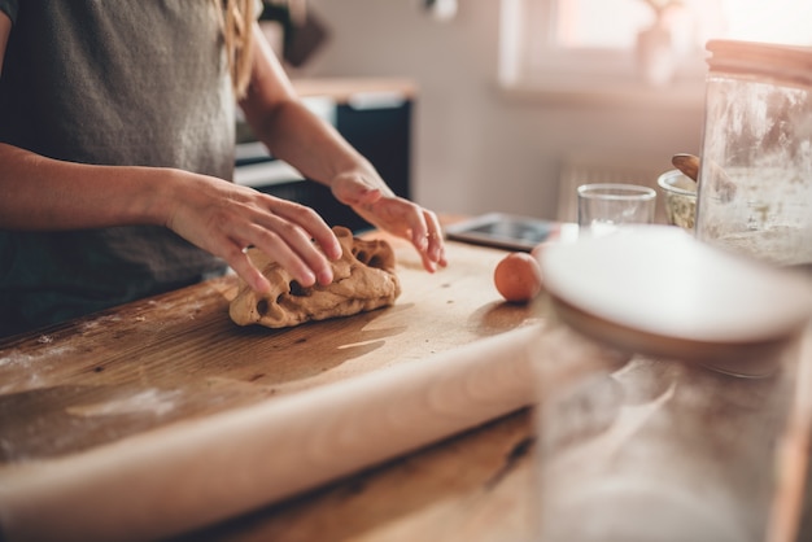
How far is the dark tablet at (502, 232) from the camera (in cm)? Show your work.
Opposite edges: (450, 225), (547, 240)
True size: about 18.5 cm
Size in pixels = sqrt((547 - 450)^2 + (240 - 225)^2) = 98 px
Focal length: about 720 px
Depth = focal length * true size / size in pixels = 720 * 18.5 / 98 = 135.9 cm
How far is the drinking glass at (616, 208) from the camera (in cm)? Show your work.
Opposite edges: (578, 209), (655, 206)
True size: about 12.0 cm
Size in pixels = sqrt((655 - 578)^2 + (209 - 206)^2) = 77 px
Depth = focal length * true size / size in pixels = 720 * 12.0 / 77 = 112.2 cm
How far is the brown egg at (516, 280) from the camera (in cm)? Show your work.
Opposite edges: (515, 252), (515, 303)
True size: about 6.6 cm
Size in pixels = 303 - 252 = 51 px
Depth = focal length * true size / size in pixels = 720 * 6.6 / 51 = 93.2 cm
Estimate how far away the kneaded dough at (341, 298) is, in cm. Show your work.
Opposite edges: (229, 304), (396, 273)
True size: about 21.1 cm
Size in pixels = sqrt((396 - 229)^2 + (304 - 273)^2) = 170 px
Depth = focal length * true size / size in pixels = 720 * 21.1 / 170 = 89.4 cm
